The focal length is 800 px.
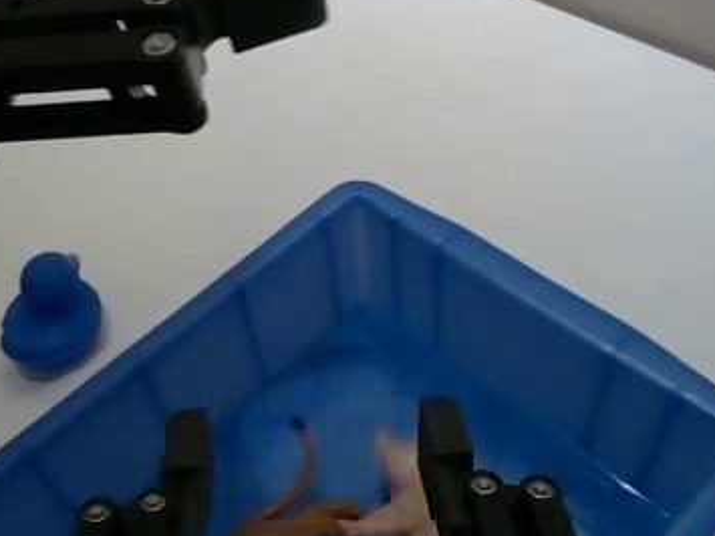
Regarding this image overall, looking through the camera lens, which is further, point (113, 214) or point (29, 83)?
point (113, 214)

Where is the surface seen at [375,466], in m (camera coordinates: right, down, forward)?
(0.007, 0.079, 0.324)

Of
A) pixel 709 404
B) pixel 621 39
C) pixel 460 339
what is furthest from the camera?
pixel 621 39

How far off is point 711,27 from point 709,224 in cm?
14.2

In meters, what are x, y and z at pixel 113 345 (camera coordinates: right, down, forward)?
(-0.118, 0.037, 0.377)

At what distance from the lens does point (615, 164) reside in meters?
0.43

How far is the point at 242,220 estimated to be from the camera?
426mm

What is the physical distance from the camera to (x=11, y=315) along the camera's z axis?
14.20 inches

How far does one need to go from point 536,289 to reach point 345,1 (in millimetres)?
325

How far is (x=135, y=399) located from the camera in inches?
11.28

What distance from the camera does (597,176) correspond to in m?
0.43

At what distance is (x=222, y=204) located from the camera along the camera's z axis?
434 mm

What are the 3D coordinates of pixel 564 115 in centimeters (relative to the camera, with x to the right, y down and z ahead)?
(11.6, -8.7, 45.6)

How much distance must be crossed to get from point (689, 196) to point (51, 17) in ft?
1.19

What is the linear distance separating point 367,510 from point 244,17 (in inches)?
9.00

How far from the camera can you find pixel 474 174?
0.43 m

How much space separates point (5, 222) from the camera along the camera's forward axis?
43.5cm

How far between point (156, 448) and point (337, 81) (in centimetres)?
26.8

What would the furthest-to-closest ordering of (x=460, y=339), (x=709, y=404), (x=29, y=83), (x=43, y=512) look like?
(x=460, y=339), (x=43, y=512), (x=709, y=404), (x=29, y=83)

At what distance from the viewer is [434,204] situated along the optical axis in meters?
0.42

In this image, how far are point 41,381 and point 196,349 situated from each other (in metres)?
0.11

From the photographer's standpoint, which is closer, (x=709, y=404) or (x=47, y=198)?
(x=709, y=404)
